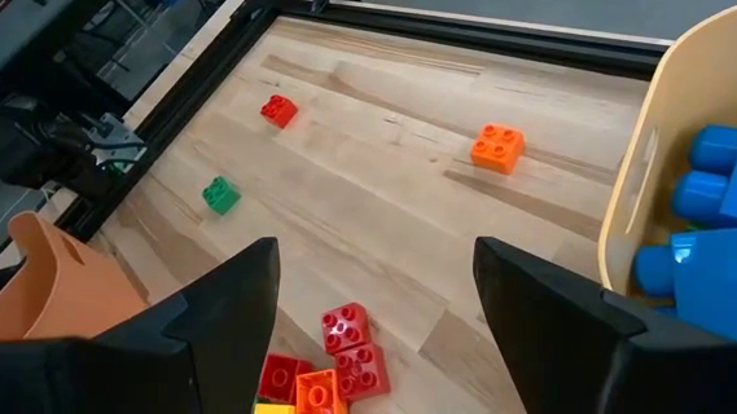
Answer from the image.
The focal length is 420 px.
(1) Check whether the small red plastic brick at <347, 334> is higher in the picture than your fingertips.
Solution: No.
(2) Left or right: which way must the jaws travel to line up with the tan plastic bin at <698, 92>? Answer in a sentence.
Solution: Relative to the end effector, the tan plastic bin at <698, 92> falls on the right.
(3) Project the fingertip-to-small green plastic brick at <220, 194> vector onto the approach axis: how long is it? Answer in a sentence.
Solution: The axial distance from the jaws to the small green plastic brick at <220, 194> is 33.9 centimetres.
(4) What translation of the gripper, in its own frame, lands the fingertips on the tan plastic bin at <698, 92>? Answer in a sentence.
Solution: In the end effector's own frame, reaching the tan plastic bin at <698, 92> takes a move of 18.2 centimetres to the right, 2.2 centimetres up and 13.2 centimetres forward.
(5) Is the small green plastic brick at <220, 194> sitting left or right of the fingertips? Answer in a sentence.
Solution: In this image, the small green plastic brick at <220, 194> sits on the gripper's left.
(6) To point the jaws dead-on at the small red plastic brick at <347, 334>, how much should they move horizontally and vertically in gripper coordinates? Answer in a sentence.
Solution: The sideways and vertical offset from the gripper's axis to the small red plastic brick at <347, 334> is 0.7 centimetres to the left and 16.3 centimetres down.
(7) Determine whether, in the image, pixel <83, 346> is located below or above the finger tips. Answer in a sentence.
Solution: Pixel <83, 346> appears below the finger tips in the image.
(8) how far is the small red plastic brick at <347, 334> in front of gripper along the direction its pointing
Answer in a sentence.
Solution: The approach depth from the fingertips to the small red plastic brick at <347, 334> is about 15.9 centimetres.
